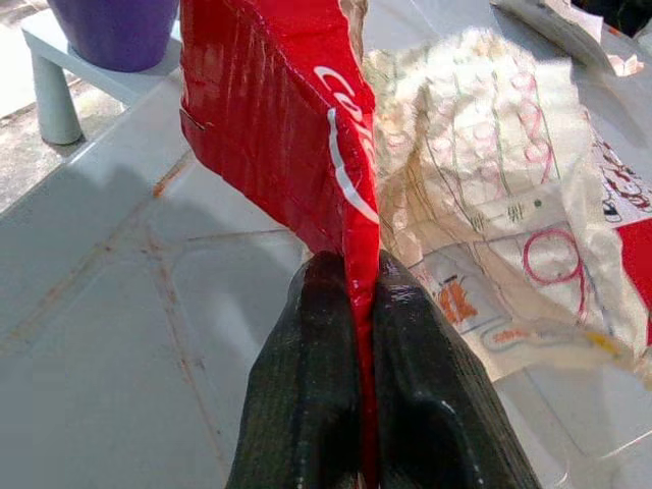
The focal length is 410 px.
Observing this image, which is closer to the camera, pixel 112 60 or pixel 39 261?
pixel 39 261

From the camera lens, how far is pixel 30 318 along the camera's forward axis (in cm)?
11.5

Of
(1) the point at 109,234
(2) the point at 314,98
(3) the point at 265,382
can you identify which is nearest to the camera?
(3) the point at 265,382

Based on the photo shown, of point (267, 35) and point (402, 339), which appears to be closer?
point (402, 339)

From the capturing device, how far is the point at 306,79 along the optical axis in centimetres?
8.5

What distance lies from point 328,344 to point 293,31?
0.068 meters

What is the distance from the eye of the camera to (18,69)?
3.066 feet

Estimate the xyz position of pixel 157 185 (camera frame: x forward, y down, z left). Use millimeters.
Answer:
(147, -18, 59)

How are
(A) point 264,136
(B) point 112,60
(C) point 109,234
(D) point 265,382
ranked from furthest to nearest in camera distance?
(B) point 112,60, (C) point 109,234, (A) point 264,136, (D) point 265,382

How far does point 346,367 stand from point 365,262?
19 millimetres

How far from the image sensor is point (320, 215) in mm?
93

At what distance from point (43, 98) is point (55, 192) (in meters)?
0.919

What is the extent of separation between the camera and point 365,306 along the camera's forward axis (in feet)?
0.232

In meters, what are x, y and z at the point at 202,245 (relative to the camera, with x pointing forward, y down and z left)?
(0.135, 0.002, 0.040)

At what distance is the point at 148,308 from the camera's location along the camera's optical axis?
0.398ft

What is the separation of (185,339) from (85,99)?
1.021m

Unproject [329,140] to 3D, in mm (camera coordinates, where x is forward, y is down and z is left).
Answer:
(80, -19, -1)

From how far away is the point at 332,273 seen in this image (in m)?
0.073

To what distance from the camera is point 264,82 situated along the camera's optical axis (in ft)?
0.325

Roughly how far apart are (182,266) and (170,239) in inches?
0.44

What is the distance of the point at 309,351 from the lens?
0.198 feet

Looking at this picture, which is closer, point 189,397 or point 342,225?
point 342,225
